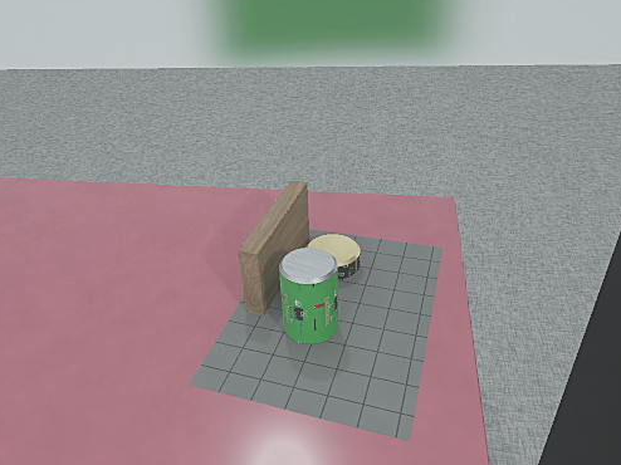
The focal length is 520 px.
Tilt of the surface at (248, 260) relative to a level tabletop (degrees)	90
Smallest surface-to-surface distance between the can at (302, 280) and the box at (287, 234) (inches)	1.3
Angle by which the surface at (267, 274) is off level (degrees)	90
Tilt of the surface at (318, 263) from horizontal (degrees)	0
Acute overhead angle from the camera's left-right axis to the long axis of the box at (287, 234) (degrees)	72
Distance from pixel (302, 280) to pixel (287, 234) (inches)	6.4
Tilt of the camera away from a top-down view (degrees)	56
